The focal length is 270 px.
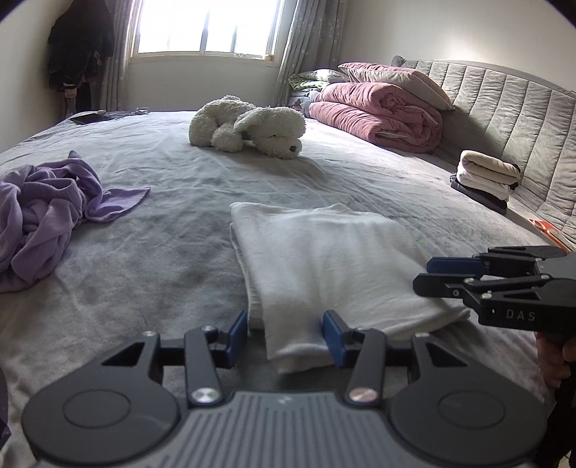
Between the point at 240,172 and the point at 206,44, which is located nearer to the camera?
the point at 240,172

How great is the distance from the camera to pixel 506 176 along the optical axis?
0.55 metres

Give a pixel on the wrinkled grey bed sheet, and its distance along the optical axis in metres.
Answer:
[151,259], 0.202 metres

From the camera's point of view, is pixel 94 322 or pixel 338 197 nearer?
pixel 94 322

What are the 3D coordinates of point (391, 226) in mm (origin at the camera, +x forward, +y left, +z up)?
(268, -114, 28)

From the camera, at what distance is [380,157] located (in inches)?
31.44

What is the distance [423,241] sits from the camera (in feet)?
1.04

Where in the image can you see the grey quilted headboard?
[504,108]

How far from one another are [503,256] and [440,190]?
50.9 cm

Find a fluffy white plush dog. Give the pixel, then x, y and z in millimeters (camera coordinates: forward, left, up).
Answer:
(248, 126), at (509, 72, 261)

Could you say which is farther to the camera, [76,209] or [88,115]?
[88,115]

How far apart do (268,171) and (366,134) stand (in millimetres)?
834

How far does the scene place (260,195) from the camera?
345mm

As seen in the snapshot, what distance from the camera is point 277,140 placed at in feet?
1.76

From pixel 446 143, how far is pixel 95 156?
5.013 feet

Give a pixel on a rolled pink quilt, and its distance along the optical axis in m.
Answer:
(378, 115), 1.077 m

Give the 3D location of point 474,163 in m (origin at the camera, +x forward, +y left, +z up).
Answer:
(0.611, -0.558, 0.264)

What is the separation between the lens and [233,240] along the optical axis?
0.797 feet

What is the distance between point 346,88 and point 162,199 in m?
1.31

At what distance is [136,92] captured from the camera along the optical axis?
188.3 centimetres

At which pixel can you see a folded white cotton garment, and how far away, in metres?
[324, 259], 0.206 metres

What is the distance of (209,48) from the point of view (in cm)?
200.9

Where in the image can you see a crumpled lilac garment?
(47, 212)
